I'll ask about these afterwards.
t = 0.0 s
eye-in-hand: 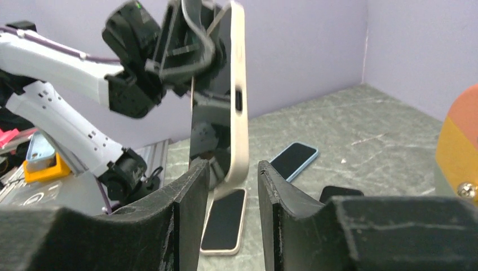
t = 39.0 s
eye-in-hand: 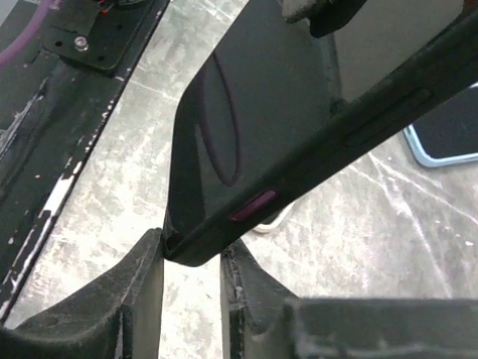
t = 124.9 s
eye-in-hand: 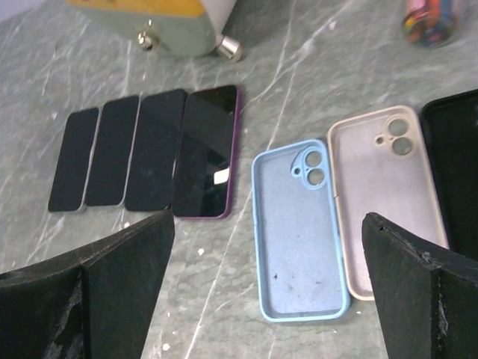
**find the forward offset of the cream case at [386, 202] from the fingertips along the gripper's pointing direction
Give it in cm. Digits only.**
7

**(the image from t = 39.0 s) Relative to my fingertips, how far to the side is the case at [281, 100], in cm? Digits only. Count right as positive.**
+2

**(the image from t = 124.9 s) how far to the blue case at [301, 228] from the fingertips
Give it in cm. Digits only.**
14

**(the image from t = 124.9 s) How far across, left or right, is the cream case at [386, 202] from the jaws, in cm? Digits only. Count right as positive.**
+9

